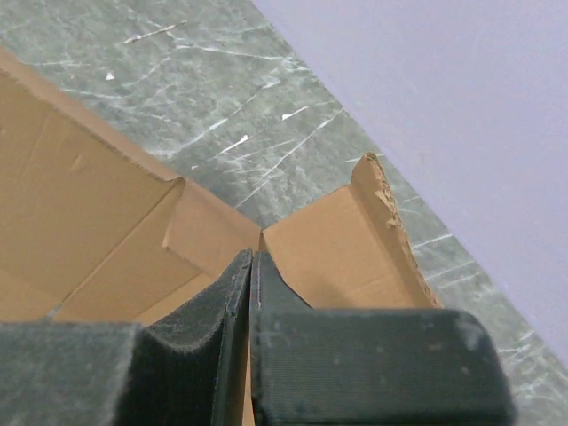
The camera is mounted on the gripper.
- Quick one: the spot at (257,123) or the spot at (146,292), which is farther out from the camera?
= spot at (257,123)
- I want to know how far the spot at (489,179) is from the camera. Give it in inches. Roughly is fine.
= 19
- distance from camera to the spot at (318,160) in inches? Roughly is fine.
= 22
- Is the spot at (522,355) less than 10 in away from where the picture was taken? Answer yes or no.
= no
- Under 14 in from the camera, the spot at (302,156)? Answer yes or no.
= no
